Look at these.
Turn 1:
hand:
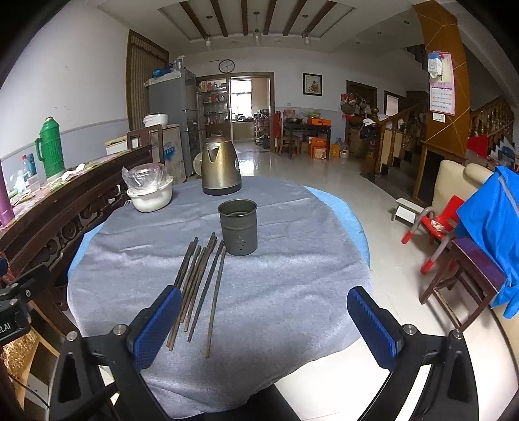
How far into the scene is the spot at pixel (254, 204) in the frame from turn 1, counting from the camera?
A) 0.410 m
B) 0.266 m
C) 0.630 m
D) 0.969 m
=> A) 0.410 m
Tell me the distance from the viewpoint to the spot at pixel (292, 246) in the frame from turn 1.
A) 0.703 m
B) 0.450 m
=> B) 0.450 m
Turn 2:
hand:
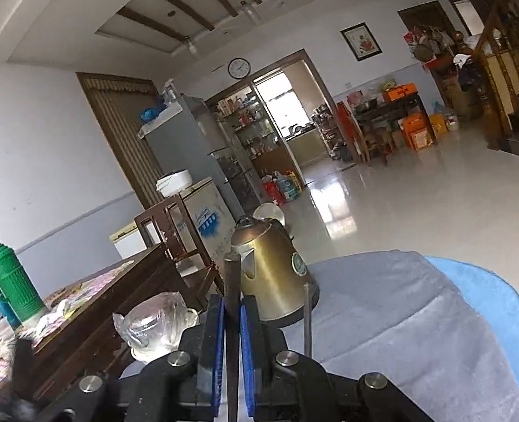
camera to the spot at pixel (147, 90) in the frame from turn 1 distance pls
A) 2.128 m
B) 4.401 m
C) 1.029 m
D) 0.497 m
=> A) 2.128 m
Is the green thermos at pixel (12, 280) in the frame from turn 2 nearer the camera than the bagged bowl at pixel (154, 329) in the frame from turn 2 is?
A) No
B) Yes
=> A) No
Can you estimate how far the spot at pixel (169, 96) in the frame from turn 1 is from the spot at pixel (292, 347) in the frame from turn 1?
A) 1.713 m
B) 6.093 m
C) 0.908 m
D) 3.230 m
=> D) 3.230 m
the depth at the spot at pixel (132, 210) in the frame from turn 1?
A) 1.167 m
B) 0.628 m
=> B) 0.628 m
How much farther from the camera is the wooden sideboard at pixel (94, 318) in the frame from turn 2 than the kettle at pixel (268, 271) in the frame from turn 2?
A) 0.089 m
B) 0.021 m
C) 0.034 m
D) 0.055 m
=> A) 0.089 m
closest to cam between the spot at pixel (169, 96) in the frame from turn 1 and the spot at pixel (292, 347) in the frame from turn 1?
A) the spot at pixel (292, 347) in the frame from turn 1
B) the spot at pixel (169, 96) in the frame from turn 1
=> A) the spot at pixel (292, 347) in the frame from turn 1
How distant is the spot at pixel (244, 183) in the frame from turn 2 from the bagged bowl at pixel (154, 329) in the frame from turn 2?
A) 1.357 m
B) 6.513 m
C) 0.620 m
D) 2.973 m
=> D) 2.973 m
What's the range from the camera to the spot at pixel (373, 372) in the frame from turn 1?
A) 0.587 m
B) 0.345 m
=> A) 0.587 m
